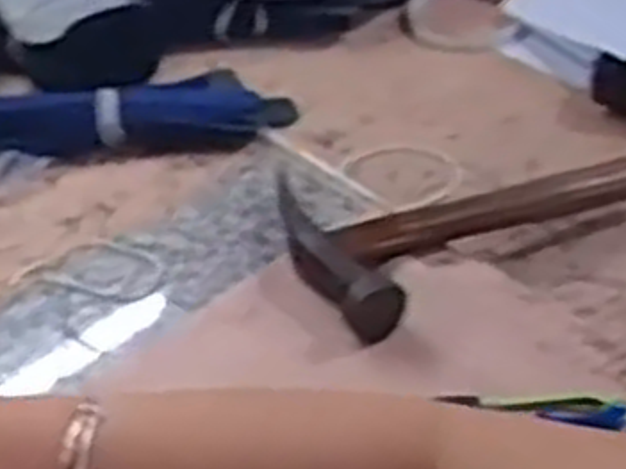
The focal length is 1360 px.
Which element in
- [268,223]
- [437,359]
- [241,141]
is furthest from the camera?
[241,141]

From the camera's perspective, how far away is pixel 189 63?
0.921 meters

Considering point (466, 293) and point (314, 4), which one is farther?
point (314, 4)

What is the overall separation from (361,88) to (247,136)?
91 mm

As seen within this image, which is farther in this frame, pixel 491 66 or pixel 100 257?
pixel 491 66

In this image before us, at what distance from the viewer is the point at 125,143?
2.746 feet

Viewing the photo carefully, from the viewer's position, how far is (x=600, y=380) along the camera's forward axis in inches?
26.32

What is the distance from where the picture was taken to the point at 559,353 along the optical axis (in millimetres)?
679

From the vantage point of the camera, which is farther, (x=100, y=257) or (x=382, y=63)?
(x=382, y=63)

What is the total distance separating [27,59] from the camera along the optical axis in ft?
2.892

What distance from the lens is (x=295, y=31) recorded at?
93.6 centimetres

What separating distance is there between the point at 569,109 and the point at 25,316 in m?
0.382

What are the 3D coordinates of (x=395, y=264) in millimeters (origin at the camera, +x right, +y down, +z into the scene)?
(44, 16, 718)

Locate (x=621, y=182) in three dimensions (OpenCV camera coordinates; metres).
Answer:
(0.180, -0.031, 0.785)

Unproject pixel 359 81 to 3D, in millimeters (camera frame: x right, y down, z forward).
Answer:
(31, -101, 902)

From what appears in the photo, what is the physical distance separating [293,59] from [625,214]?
0.256 m

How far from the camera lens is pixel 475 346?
26.85 inches

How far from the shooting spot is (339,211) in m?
0.765

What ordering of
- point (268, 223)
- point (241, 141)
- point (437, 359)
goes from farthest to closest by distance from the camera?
point (241, 141)
point (268, 223)
point (437, 359)

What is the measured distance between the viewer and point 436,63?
928 mm

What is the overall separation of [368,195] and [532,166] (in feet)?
0.350

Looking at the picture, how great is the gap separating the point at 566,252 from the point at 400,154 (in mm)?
131

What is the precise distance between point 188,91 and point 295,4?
12.0 cm
